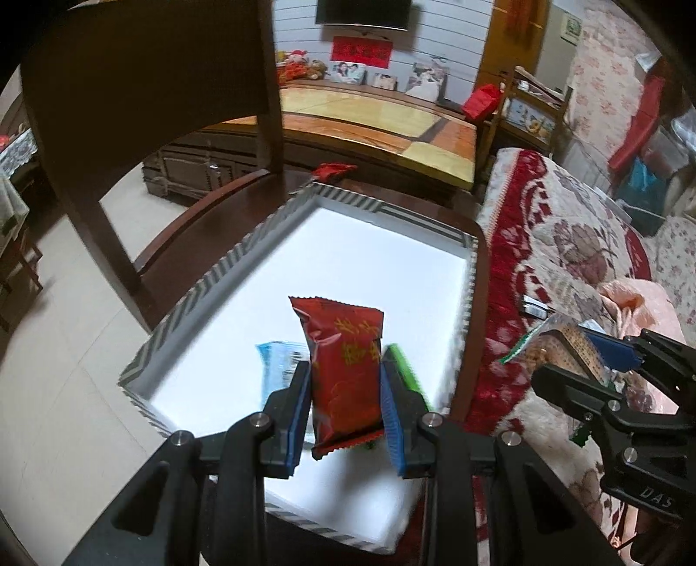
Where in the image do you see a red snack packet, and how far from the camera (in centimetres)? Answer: 343,370, 10.8 cm
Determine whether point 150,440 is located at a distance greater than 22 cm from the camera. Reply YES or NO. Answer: YES
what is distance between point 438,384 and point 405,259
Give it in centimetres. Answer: about 15.4 cm
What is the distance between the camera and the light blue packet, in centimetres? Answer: about 18.6 cm
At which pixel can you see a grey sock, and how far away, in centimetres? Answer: no grey sock in view
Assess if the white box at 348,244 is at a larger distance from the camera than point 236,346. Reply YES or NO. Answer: YES
